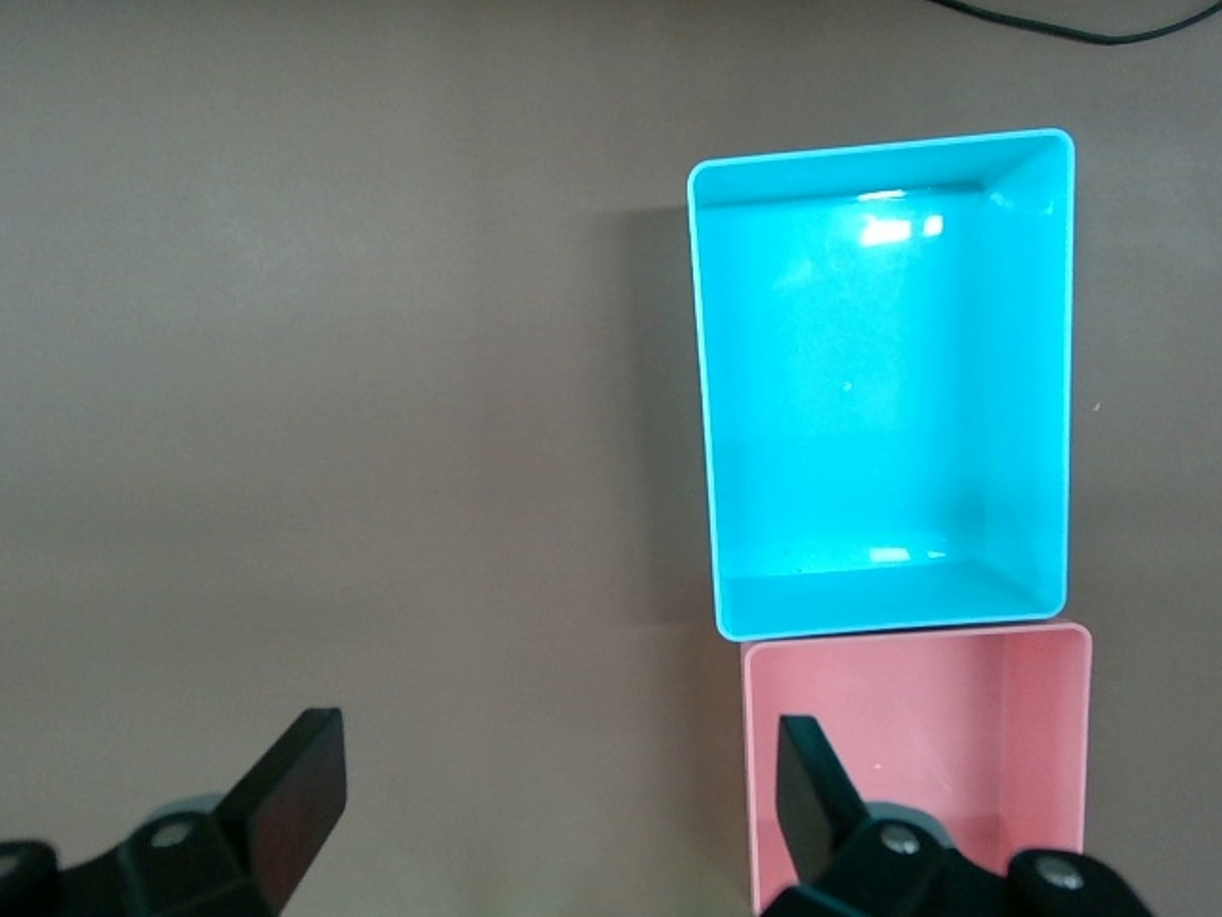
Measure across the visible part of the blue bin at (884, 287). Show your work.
Real size ≈ 25.1 cm
Edge pixels: (703, 397), (1067, 373)
Size in the image = √((1067 − 703)² + (397 − 373)²) = 365 px
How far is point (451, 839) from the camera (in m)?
0.658
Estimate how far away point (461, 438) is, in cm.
59.7
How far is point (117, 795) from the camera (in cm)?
65.9
